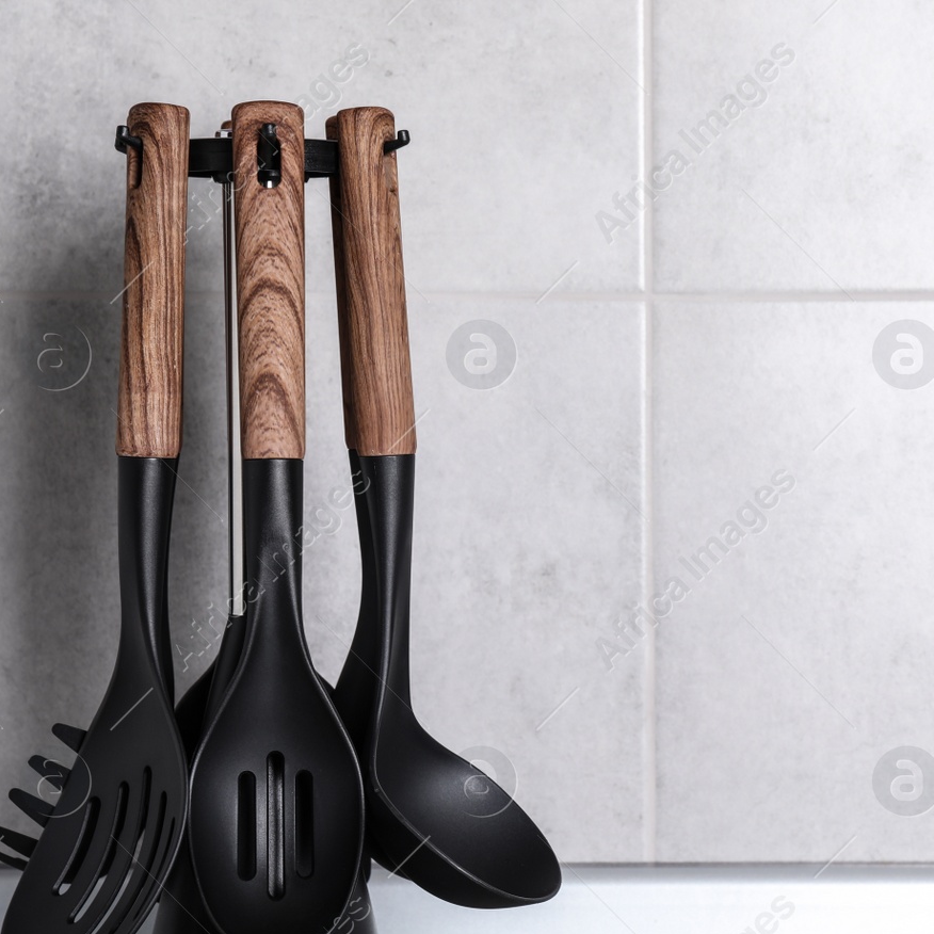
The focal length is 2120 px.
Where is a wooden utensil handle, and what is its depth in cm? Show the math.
Pixel: (154, 284)
Edges: (146, 457), (160, 102)
Size in pixels = sqrt((160 - 146)**2 + (457 - 102)**2) = 355 px
Real size ~ 13.9 cm
Distance = focal length * real size / size in pixels = 2120 * 13.9 / 355 = 83.0 cm
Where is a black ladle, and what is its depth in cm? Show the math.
Pixel: (375, 674)
Edges: (341, 114), (450, 899)
Size in pixels = sqrt((450 - 341)**2 + (899 - 114)**2) = 793 px
Real size ~ 31.9 cm
Distance = focal length * real size / size in pixels = 2120 * 31.9 / 793 = 85.3 cm
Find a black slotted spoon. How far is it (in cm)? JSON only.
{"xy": [273, 676], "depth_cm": 81.8}
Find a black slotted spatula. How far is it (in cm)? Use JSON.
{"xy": [137, 703], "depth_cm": 82.3}
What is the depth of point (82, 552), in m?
1.002
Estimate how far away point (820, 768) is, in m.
1.008
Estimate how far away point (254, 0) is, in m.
0.996
